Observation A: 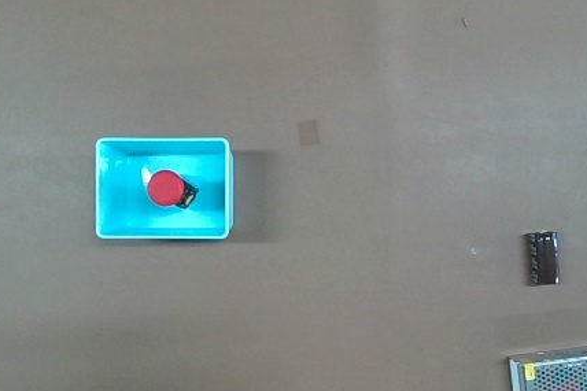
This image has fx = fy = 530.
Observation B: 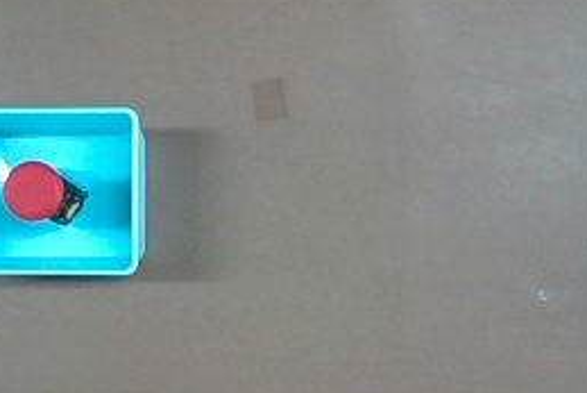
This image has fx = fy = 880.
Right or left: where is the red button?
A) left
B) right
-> A
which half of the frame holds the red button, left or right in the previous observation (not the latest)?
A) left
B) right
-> A
